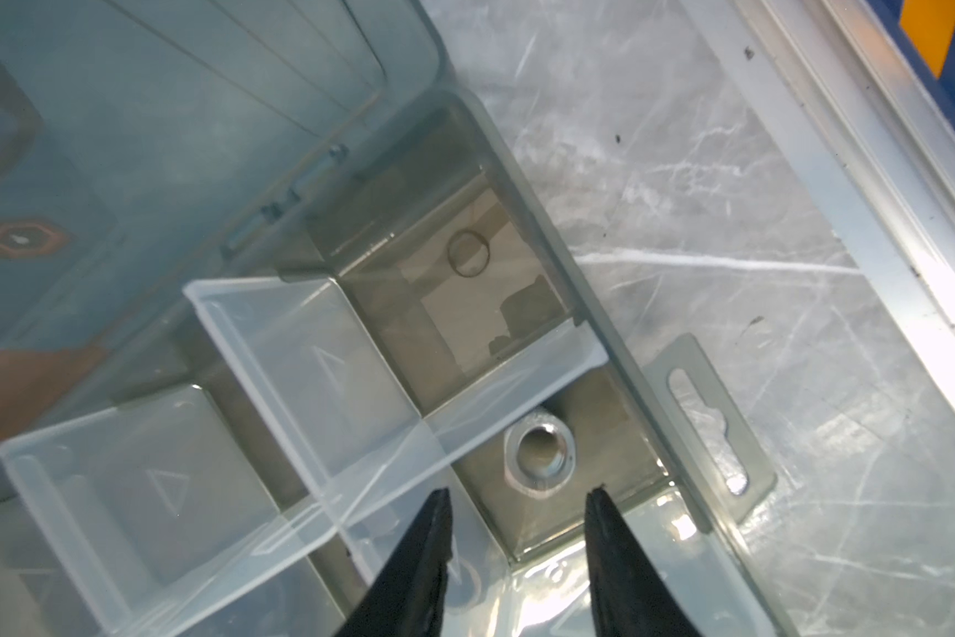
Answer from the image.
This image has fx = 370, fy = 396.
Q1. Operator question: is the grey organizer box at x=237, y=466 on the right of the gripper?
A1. No.

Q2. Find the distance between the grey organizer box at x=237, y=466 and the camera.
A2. 14.7 cm.

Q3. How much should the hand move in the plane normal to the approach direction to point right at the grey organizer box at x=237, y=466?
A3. 11.2 cm to the left, then 3.3 cm down.

